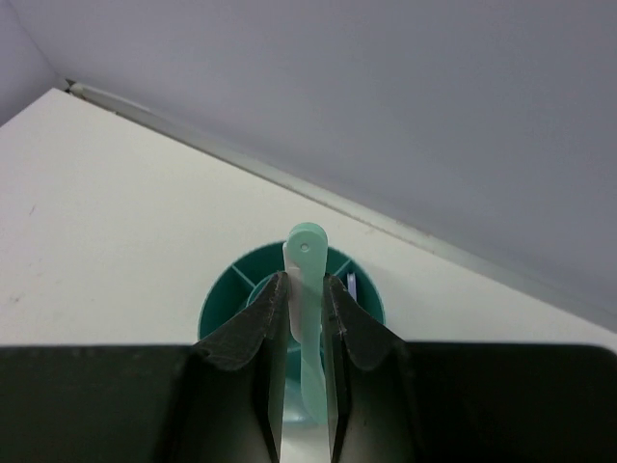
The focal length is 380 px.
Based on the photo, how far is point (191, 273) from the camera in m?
0.438

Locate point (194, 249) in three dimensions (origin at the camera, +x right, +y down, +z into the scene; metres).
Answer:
(-0.133, 0.023, 0.455)

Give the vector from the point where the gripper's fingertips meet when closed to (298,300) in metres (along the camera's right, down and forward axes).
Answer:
(-0.003, 0.008, 0.005)

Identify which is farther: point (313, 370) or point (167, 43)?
point (167, 43)

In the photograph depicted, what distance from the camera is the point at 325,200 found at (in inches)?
19.50

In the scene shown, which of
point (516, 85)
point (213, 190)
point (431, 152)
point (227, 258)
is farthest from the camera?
point (213, 190)

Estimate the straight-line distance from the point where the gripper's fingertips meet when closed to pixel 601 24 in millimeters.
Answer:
235

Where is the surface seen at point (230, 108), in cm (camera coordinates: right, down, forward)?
(-9.7, -15.8, 49.3)

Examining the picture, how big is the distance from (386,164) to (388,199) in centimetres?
5.9

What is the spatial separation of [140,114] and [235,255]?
32.8cm

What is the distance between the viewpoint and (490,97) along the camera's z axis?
293mm

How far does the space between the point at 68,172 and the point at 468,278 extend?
549mm

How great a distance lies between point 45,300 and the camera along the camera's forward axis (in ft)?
1.418

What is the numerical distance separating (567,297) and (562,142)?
198mm

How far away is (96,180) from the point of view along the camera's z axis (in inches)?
20.74

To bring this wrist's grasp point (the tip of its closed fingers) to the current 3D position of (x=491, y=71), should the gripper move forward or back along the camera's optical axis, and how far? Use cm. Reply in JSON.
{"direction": "forward", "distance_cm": 12.7}

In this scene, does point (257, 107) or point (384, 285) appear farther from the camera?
point (257, 107)

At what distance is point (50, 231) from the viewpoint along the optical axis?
48.6 centimetres

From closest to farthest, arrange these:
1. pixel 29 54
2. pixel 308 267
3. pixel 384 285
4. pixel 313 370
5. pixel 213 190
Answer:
pixel 308 267 → pixel 313 370 → pixel 384 285 → pixel 213 190 → pixel 29 54

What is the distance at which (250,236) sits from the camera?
0.459 meters

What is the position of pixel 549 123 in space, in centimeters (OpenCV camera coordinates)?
(18.4, -8.0, 28.3)

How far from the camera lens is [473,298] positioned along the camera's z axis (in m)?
0.397

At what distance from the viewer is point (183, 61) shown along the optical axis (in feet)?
1.532

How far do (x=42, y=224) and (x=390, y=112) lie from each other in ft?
1.503

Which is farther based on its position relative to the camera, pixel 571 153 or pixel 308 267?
pixel 571 153

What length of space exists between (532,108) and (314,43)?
0.619 ft

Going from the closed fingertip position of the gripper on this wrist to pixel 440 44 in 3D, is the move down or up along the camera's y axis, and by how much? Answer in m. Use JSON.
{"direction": "up", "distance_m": 0.159}
